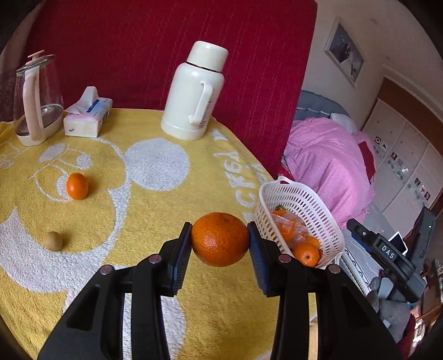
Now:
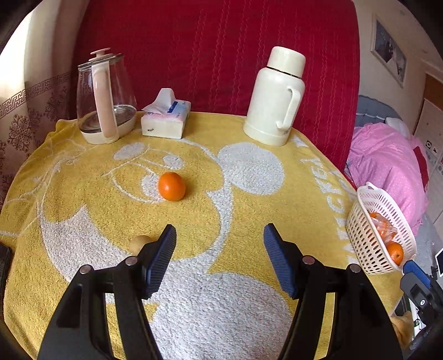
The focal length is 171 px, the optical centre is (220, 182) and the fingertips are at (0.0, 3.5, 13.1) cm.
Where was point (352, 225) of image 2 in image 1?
[257, 221]
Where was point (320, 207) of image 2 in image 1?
[225, 202]
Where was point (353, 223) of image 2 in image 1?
[257, 219]
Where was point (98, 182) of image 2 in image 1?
[26, 185]
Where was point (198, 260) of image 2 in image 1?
[95, 253]
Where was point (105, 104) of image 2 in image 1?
[31, 109]
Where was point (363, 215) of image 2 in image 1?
[264, 213]
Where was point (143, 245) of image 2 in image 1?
[53, 240]
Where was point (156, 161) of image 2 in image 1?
[71, 161]
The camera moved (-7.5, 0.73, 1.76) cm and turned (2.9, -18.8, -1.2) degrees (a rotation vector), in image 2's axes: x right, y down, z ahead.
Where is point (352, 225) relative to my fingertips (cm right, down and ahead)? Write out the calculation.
In image 1: (257, 221)
Lens distortion: too large to triangulate
Depth by eye ≈ 20.6 cm
Right of the camera ≈ 21.3 cm
Down from the camera ≈ 6.8 cm
Offset = (right, down, depth) − fingertips = (21.3, 6.8, 20.6) − (0.0, 3.5, 13.1) = (21.3, 3.3, 7.5) cm
Between the fingers? no
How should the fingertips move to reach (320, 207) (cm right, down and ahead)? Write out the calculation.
In image 1: (225, 202)
Lens distortion: too large to triangulate
Depth by eye ≈ 26.9 cm
Right of the camera ≈ 18.2 cm
Down from the camera ≈ 4.4 cm
Offset = (right, down, depth) − fingertips = (18.2, 4.4, 26.9) − (0.0, 3.5, 13.1) = (18.2, 0.9, 13.8) cm
Between the fingers? no
